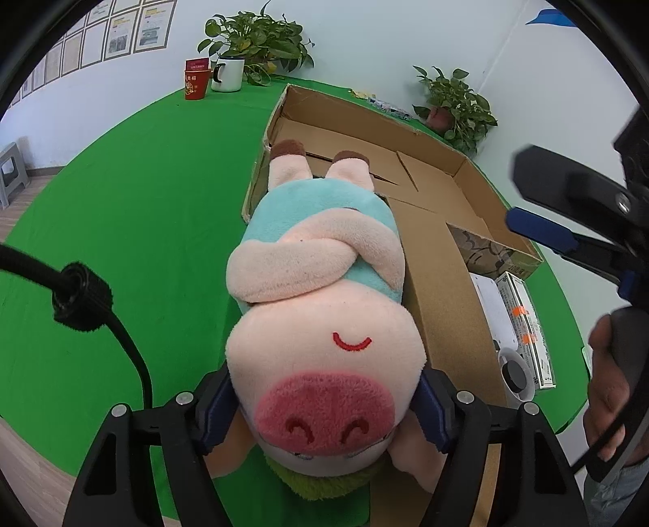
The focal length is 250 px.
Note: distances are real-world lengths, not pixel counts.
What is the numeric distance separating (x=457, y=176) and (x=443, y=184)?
12.4 cm

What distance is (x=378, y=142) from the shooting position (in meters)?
0.52

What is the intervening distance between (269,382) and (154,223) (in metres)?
0.22

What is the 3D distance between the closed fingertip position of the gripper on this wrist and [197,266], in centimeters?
13.7

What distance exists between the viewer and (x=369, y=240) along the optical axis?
0.306 feet

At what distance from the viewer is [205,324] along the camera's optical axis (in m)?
0.17

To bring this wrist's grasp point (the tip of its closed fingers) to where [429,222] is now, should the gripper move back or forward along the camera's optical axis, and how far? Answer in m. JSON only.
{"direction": "forward", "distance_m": 0.064}

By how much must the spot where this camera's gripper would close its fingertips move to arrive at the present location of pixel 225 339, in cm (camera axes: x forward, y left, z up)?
(3.8, 7.3, -0.8)

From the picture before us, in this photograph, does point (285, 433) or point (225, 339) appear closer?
point (285, 433)

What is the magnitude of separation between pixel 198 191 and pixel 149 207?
0.06 metres

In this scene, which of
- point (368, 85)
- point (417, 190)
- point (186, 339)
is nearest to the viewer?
point (186, 339)

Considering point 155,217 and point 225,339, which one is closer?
point 225,339

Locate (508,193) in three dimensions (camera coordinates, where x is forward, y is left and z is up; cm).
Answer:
(82.5, -80.6, 38.6)

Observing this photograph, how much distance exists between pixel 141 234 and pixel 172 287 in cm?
7.8

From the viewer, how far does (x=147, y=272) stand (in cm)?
17.4

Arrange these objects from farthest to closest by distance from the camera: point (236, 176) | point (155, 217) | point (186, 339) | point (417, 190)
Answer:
point (417, 190), point (236, 176), point (155, 217), point (186, 339)

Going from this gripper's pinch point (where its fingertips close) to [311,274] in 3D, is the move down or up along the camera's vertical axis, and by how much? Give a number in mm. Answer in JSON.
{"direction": "up", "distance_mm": 37}

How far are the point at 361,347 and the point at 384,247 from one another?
0.137 ft

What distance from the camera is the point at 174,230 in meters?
0.21

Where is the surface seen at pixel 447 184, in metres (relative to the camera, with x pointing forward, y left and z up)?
(0.530, -0.302, 0.239)

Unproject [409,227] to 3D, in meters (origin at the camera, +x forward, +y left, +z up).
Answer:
(0.178, -0.063, 0.041)

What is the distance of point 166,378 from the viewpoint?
135 millimetres

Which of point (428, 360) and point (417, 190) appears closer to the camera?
point (428, 360)

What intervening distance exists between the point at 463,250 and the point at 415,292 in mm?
169

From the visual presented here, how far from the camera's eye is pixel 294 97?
15.56 inches

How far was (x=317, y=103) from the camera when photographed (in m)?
0.42

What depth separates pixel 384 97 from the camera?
3.304 feet
